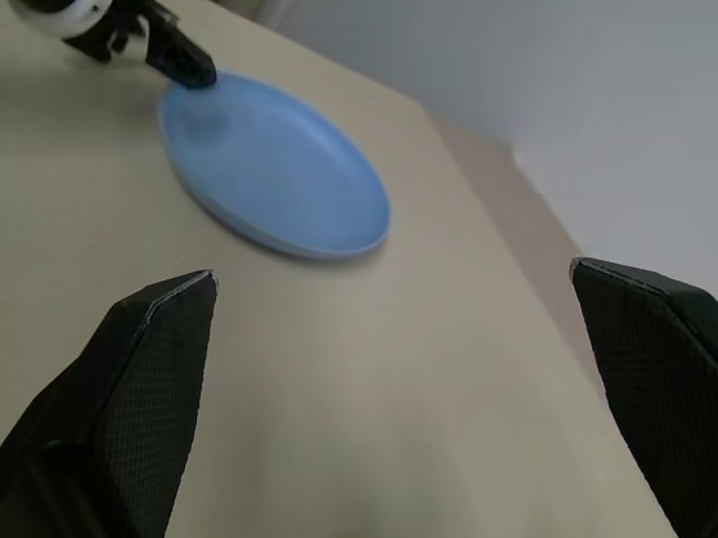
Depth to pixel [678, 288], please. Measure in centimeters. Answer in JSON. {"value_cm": 7.8}
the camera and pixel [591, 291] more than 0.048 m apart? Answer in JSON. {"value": true}
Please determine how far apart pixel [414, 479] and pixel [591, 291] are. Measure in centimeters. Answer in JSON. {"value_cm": 21.9}
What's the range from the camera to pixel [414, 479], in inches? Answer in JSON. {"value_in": 11.1}
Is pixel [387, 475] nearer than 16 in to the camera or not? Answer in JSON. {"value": true}
